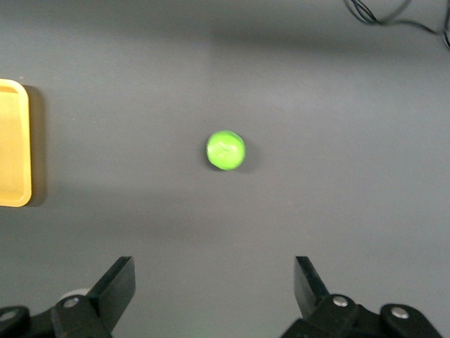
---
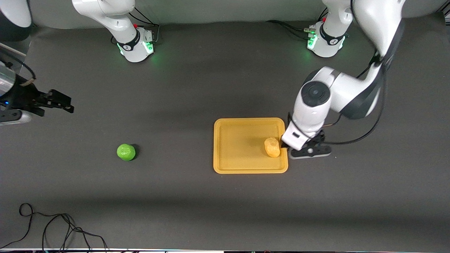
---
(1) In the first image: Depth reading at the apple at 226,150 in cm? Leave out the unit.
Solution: 51.4
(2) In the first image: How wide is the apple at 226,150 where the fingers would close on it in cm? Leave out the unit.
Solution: 7.6
